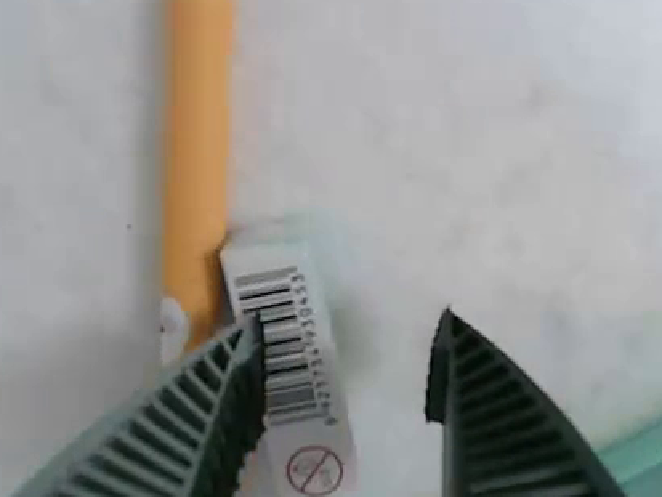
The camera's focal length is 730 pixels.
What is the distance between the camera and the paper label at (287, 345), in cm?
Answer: About 13.9 cm from the camera.
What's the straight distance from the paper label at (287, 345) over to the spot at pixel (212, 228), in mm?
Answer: Close to 26 mm.
